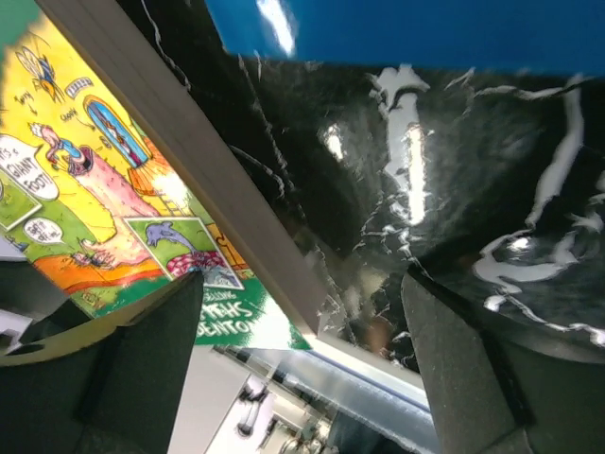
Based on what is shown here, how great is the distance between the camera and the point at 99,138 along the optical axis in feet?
0.365

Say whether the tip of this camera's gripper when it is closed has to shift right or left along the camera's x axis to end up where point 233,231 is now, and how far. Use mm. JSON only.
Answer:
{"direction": "left", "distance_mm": 23}

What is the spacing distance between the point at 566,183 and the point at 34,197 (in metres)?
0.178

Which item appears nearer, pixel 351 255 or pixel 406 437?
pixel 351 255

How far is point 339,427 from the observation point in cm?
105.9

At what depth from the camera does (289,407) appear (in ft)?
3.481

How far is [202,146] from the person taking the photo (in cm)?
12.0

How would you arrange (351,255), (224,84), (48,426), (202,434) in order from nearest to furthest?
(48,426) < (224,84) < (351,255) < (202,434)

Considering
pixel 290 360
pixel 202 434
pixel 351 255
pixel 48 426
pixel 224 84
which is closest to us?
pixel 48 426

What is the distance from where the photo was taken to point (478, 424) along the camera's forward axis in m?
0.085

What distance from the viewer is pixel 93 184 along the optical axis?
5.04 inches

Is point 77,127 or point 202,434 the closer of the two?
point 77,127

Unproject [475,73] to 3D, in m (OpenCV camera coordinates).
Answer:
(0.032, -0.030, 0.070)

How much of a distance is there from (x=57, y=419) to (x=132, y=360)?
27 millimetres

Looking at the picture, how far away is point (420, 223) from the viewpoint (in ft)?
0.387

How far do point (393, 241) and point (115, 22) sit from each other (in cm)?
11.0

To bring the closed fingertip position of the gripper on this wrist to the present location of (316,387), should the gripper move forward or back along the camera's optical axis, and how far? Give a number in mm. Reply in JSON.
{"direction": "forward", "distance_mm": 551}

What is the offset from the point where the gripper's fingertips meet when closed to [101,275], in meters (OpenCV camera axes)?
(-0.095, 0.002, 0.025)

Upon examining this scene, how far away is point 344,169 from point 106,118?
0.071 metres

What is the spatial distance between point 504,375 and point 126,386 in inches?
3.33

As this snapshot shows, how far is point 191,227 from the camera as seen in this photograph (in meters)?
0.129

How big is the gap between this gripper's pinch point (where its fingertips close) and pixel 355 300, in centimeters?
6.7

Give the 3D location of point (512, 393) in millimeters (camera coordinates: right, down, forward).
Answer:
(40, 31, 70)

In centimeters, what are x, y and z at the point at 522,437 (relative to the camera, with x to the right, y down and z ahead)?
(4.1, 3.9, 6.9)

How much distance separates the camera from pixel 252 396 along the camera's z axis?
321.2 cm

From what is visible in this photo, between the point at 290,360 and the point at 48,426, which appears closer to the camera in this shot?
the point at 48,426

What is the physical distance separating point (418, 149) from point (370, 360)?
0.877 ft
